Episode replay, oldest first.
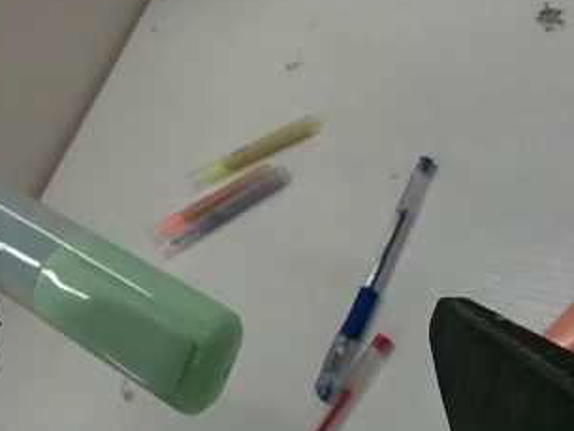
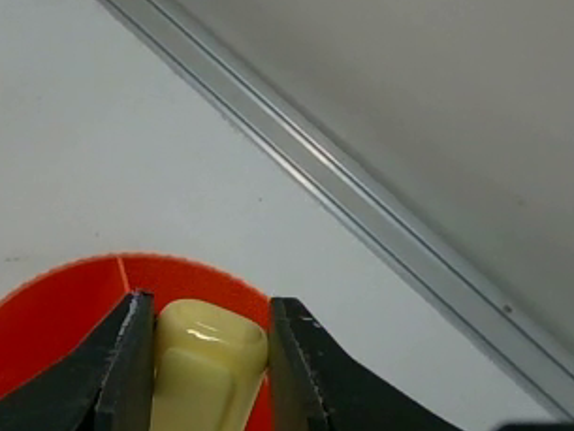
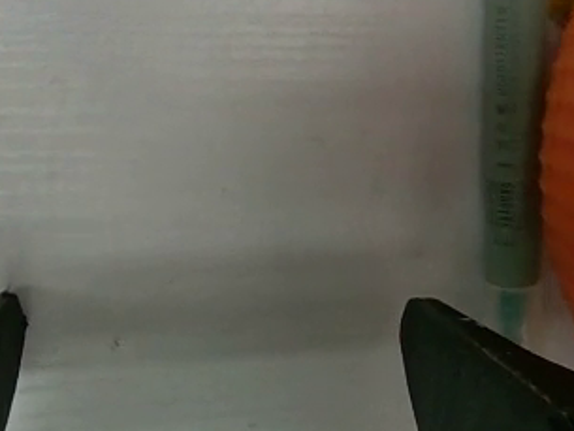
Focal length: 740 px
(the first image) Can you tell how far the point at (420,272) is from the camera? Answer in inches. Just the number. 15.9
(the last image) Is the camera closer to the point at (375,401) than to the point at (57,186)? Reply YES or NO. NO
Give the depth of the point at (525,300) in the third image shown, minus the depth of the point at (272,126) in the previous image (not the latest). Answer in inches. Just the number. -14.0
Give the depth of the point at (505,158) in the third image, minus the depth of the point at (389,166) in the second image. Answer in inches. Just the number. -17.2
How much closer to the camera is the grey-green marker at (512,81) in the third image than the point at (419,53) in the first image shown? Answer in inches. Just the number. 13.4
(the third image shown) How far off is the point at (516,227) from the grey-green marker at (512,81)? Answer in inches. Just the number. 1.2
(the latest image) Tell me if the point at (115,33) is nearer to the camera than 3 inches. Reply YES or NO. NO
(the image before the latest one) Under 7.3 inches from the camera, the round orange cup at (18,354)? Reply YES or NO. NO
